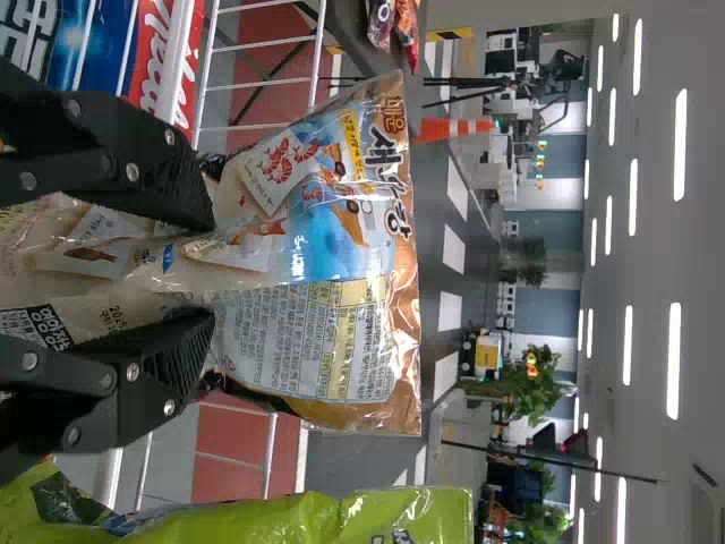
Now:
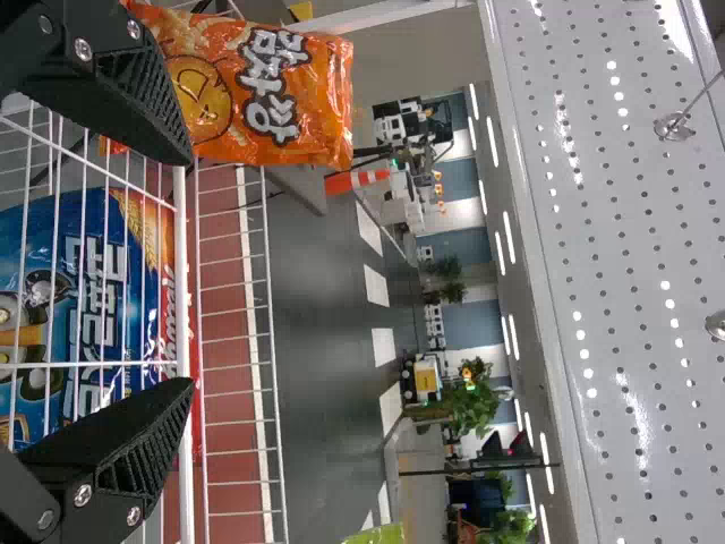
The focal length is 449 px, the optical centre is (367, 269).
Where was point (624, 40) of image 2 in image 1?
out of view
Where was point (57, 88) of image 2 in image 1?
on the gripper
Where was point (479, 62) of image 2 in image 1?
out of view
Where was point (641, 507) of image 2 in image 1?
out of view
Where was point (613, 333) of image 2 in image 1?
out of view
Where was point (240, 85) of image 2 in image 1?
out of view
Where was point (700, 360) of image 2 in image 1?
out of view
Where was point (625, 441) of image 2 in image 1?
out of view
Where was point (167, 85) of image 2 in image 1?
moved
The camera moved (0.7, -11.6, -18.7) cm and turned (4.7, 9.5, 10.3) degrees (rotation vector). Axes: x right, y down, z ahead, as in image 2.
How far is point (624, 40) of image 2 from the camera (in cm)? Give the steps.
Match in image 1: out of view, so can't triangulate
Depth: about 42.9 cm
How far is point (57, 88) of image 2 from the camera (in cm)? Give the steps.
Match in image 1: it moves with the camera, so can't triangulate
Depth: about 10.8 cm
